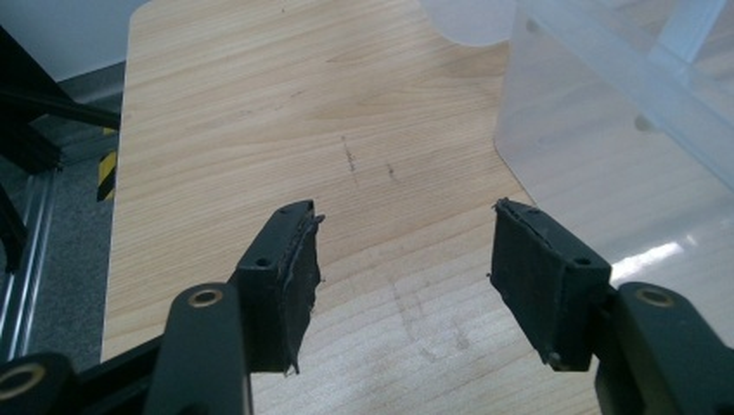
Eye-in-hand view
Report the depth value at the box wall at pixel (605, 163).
about 14.0 cm
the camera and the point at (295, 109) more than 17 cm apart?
yes
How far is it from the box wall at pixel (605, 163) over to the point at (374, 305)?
about 11.4 cm
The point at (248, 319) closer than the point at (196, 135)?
yes
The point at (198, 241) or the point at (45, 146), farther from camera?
the point at (45, 146)
